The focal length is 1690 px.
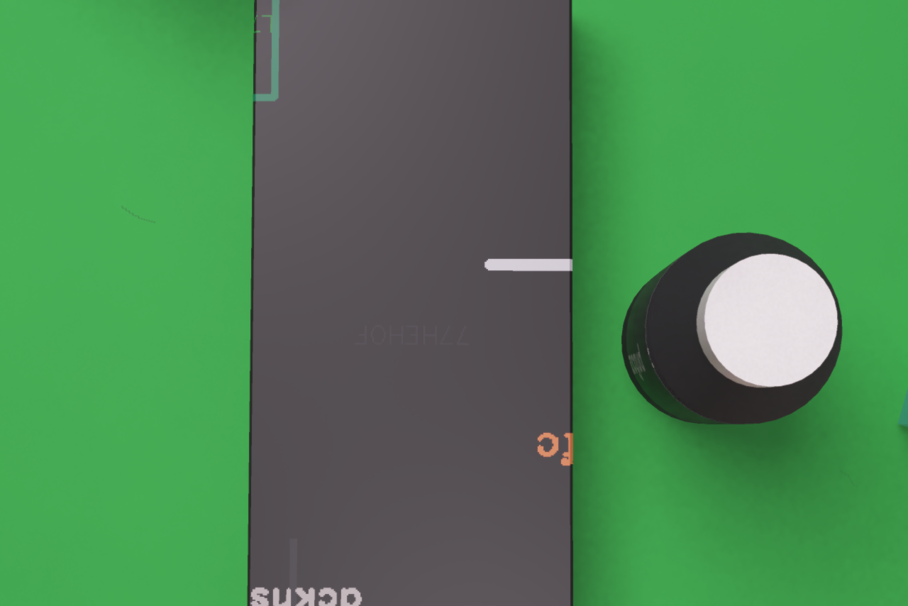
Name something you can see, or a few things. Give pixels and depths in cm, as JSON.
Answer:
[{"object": "bottle", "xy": [733, 332], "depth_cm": 38.1}]

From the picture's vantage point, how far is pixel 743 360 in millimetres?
381

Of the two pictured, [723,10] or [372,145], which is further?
[723,10]

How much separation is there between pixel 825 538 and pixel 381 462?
0.133 metres

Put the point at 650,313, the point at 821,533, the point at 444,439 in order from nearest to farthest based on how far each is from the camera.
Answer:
the point at 650,313 → the point at 444,439 → the point at 821,533

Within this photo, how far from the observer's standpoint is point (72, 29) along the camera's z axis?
494mm

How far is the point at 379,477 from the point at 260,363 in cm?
4.4

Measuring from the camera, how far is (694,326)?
0.397 m

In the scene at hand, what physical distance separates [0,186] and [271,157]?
0.091 m

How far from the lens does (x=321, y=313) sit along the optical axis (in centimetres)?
45.1

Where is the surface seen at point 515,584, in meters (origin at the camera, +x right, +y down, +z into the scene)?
(0.016, 0.074, 0.446)

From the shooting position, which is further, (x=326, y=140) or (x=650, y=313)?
(x=326, y=140)

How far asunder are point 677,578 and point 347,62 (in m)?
0.173

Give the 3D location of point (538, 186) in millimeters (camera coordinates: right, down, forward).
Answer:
(23, -31, 453)

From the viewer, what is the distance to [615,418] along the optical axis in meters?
0.486

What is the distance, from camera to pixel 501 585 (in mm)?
446

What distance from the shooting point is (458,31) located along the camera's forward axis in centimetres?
45.6

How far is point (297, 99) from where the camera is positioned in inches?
17.92
